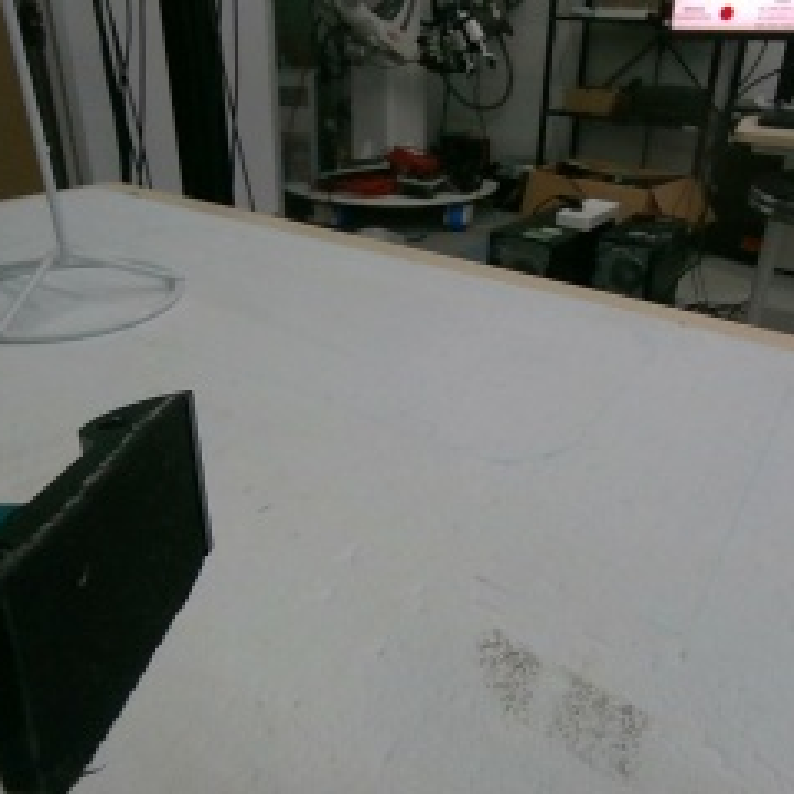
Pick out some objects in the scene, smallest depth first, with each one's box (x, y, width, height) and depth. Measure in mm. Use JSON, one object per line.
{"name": "cardboard box", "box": [519, 162, 192, 63], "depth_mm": 2483}
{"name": "cardboard box", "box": [562, 89, 63, 27], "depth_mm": 3028}

